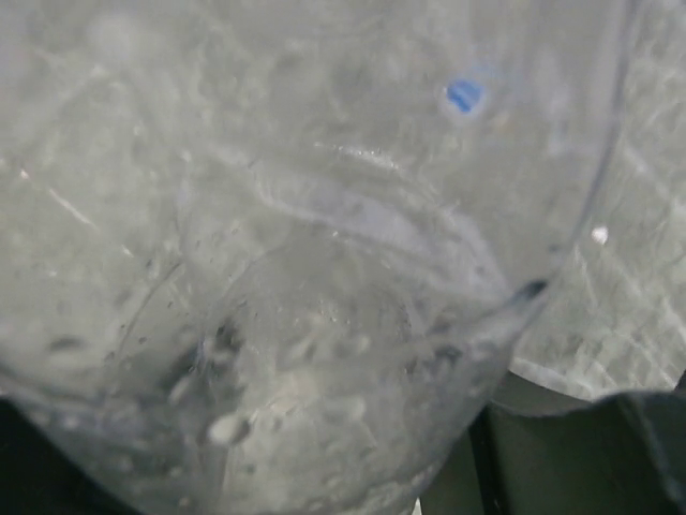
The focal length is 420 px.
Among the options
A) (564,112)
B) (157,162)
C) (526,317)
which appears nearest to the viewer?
(526,317)

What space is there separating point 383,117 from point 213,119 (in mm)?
122

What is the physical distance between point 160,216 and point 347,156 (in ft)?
0.438

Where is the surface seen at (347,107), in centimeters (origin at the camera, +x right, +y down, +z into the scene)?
(0.4, -10.4, 28.5)

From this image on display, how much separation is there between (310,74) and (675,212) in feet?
0.803

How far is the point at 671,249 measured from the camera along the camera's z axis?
9.37 inches

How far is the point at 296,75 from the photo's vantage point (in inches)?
11.56

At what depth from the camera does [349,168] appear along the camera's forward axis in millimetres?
276

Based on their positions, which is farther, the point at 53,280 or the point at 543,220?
the point at 53,280

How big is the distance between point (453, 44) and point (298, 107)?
0.385 ft

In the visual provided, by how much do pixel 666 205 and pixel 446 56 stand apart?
0.167 metres

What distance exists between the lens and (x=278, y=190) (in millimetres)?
276

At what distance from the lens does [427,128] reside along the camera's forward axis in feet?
0.913

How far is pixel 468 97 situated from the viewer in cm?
28.2

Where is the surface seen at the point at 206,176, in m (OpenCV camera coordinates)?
(-0.093, -0.057, 0.288)

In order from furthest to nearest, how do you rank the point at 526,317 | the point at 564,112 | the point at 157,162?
the point at 157,162
the point at 564,112
the point at 526,317

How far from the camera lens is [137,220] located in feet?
0.939

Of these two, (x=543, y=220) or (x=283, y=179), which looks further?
(x=283, y=179)

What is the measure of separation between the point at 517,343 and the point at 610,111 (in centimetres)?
16.4

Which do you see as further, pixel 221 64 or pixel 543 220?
pixel 221 64

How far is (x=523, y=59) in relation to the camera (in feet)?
0.946

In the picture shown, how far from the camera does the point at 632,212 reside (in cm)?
24.4

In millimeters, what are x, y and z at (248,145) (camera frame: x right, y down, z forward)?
(-65, -80, 291)
